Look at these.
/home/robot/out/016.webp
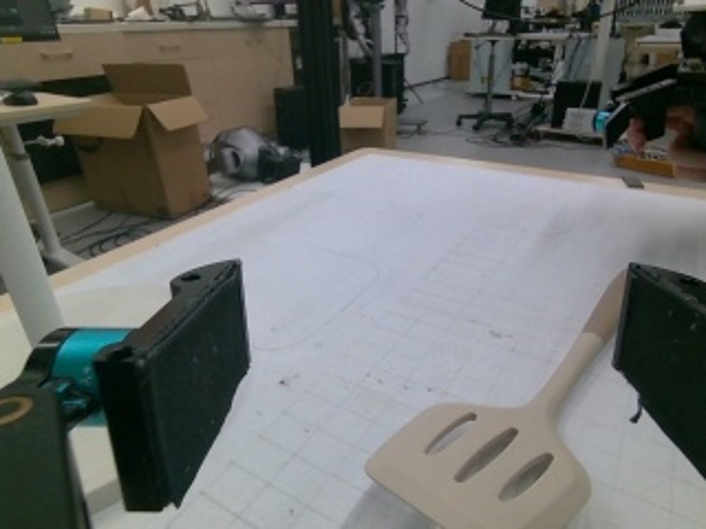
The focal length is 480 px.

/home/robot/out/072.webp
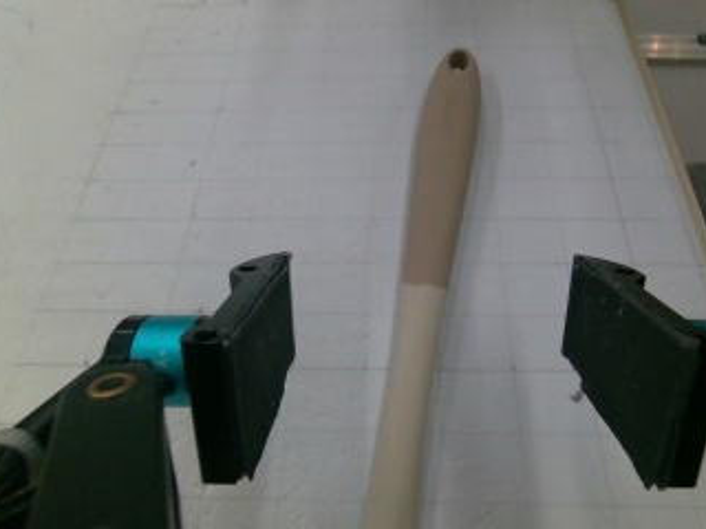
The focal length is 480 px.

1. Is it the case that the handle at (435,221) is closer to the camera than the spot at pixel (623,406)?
no
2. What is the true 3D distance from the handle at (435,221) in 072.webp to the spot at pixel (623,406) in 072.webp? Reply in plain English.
Straight-line distance, the handle at (435,221) in 072.webp to the spot at pixel (623,406) in 072.webp: 0.09 meters.
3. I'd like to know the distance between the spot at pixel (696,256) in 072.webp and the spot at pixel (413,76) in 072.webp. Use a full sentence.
distance from the spot at pixel (696,256) in 072.webp to the spot at pixel (413,76) in 072.webp is roughly 0.14 meters
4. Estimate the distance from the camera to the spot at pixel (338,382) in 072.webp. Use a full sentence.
The estimated depth of the spot at pixel (338,382) in 072.webp from the camera is 0.16 meters.
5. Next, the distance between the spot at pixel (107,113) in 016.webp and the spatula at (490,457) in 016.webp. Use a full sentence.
Measured point to point, the spot at pixel (107,113) in 016.webp and the spatula at (490,457) in 016.webp are 2.28 meters apart.
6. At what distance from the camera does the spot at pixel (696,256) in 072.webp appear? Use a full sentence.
The spot at pixel (696,256) in 072.webp appears at a camera distance of 0.17 meters.
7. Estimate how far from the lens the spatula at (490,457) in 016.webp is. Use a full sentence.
The spatula at (490,457) in 016.webp sits 0.22 meters from the camera.
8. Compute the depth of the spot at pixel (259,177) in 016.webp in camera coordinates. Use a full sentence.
The distance between the lens and the spot at pixel (259,177) in 016.webp is 2.59 meters.
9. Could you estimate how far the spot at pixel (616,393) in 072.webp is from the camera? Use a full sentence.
The spot at pixel (616,393) in 072.webp appears at a camera distance of 0.09 meters.
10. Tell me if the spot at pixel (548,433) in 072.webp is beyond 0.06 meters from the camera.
yes
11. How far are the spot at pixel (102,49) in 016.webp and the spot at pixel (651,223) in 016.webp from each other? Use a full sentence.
Taking depth into account, the spot at pixel (102,49) in 016.webp and the spot at pixel (651,223) in 016.webp are 2.65 meters apart.
